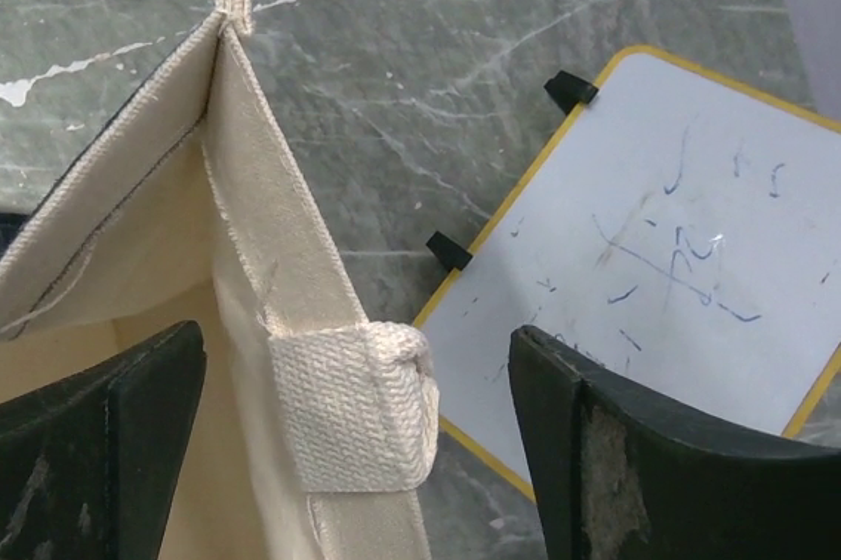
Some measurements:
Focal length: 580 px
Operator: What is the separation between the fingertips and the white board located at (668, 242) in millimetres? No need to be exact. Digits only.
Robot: 284
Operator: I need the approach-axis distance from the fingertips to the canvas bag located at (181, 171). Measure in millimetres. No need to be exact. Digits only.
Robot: 20
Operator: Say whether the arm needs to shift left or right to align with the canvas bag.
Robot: left
